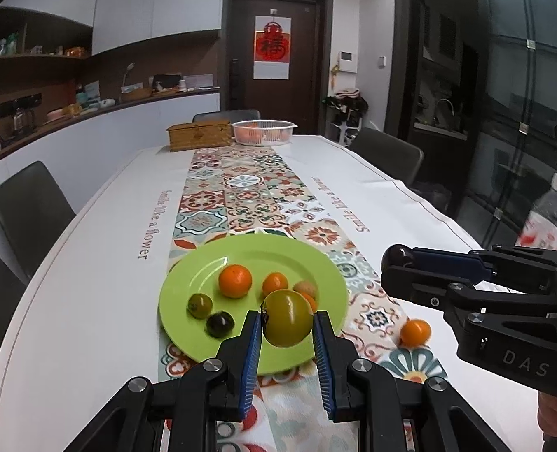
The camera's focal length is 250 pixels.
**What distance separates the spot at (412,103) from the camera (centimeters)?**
That's 161.5 cm.

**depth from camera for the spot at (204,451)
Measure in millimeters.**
Its depth is about 40 mm.

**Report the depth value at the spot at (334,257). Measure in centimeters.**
36.5 cm from the camera.

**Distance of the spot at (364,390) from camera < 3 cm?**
no

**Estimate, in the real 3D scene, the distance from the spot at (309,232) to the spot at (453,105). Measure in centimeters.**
308.5 cm

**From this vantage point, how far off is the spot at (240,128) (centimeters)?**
Its depth is about 94.0 cm.

